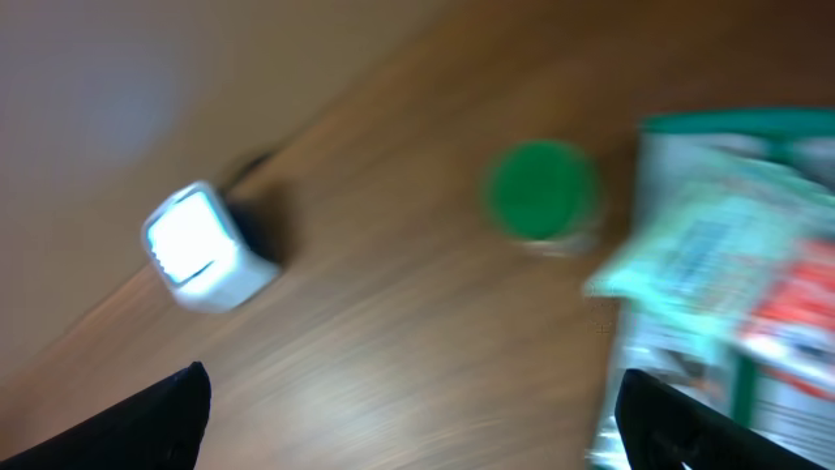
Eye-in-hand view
Are the gripper fingertips closer than 30 centimetres to the green-lidded jar at x=543, y=187? yes
